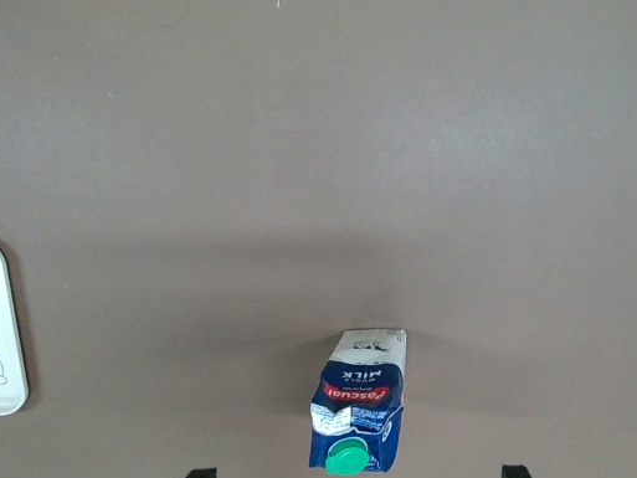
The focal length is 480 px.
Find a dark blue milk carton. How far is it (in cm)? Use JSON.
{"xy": [356, 404], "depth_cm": 38.9}
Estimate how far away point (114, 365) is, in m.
0.585
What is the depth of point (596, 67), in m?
0.502
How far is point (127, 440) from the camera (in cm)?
61.0
